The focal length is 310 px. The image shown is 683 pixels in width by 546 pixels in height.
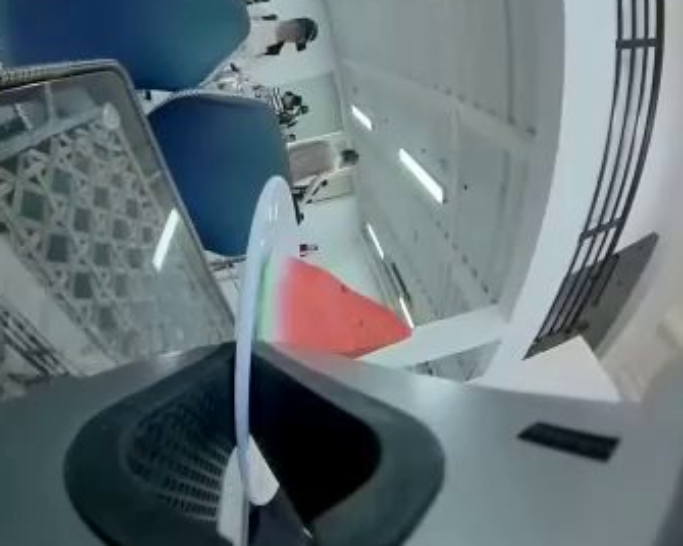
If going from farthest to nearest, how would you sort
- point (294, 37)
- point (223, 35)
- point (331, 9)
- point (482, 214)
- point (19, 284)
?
point (331, 9) → point (482, 214) → point (294, 37) → point (223, 35) → point (19, 284)

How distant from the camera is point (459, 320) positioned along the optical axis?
8.985 feet

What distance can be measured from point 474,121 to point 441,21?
3.123 feet

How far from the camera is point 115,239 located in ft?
0.76

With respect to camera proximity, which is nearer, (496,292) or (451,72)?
(451,72)

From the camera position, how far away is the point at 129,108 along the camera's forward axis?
10.49 inches

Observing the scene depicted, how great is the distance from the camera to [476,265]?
3.43 metres

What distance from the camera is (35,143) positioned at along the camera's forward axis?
13.2 cm

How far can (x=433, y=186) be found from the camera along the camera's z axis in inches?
127.55

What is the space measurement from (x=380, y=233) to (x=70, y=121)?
5.55 meters

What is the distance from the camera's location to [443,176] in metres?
3.42

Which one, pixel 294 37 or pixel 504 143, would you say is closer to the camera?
pixel 294 37

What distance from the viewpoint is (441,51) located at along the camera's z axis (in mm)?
2485

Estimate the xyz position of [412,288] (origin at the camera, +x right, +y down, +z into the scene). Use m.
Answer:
(1.161, 0.261, 5.326)

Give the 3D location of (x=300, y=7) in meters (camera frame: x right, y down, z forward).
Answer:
(-0.383, -4.398, 3.957)

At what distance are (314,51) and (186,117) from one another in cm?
509.7

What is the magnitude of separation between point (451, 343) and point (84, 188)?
9.239ft
